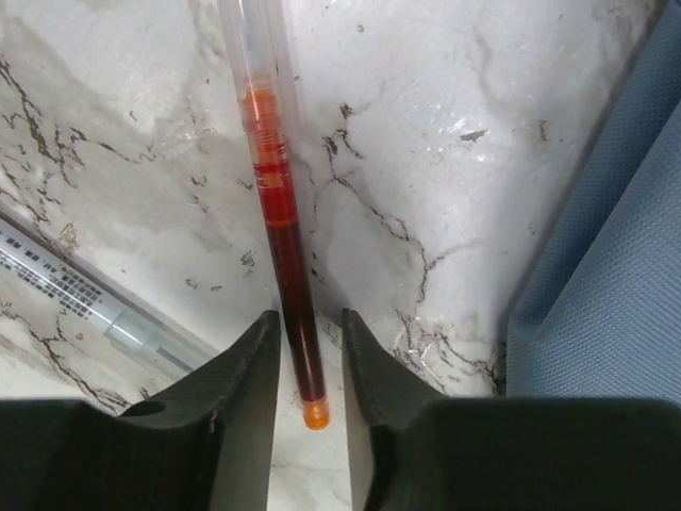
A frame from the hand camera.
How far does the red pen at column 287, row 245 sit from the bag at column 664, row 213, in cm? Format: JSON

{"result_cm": 9.2}

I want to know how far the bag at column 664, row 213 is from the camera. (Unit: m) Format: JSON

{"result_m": 0.100}

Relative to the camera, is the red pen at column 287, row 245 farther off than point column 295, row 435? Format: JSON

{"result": false}

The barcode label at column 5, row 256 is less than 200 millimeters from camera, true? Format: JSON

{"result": true}

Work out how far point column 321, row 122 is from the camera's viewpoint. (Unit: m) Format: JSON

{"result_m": 0.127}

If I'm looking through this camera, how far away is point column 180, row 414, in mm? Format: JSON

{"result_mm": 67}

